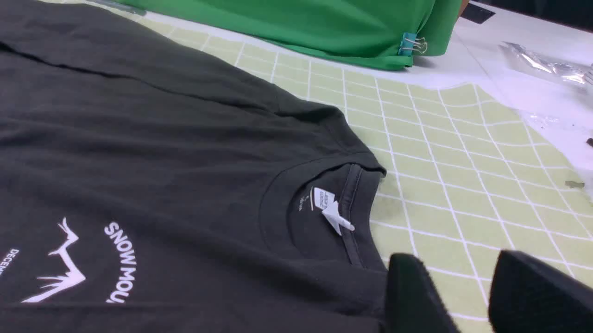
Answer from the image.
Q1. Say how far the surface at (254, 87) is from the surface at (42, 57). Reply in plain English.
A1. Measured in 3D, the distance from the surface at (254, 87) to the surface at (42, 57) is 20.9 centimetres.

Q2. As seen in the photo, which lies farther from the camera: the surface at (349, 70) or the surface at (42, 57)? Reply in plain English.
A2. When the surface at (349, 70) and the surface at (42, 57) are compared by camera distance, the farther is the surface at (349, 70).

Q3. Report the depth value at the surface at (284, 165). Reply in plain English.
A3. The photo places the surface at (284, 165) at a depth of 35.0 centimetres.

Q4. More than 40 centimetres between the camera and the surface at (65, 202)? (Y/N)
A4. N.

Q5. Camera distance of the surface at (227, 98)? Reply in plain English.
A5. The surface at (227, 98) has a depth from the camera of 42.3 centimetres.

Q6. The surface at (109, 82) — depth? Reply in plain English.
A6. The surface at (109, 82) sits 41.4 centimetres from the camera.

